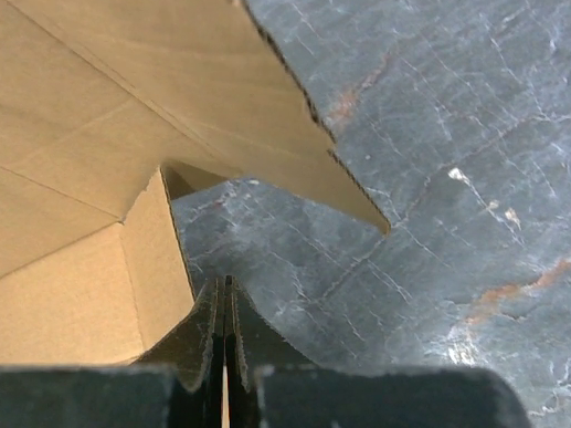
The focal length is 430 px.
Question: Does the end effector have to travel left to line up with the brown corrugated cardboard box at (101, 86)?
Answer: Yep

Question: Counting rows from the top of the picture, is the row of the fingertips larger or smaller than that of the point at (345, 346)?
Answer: Smaller

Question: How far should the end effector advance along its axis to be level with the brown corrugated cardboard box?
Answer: Approx. 2.1 centimetres

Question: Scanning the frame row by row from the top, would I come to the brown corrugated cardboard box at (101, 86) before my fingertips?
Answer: Yep

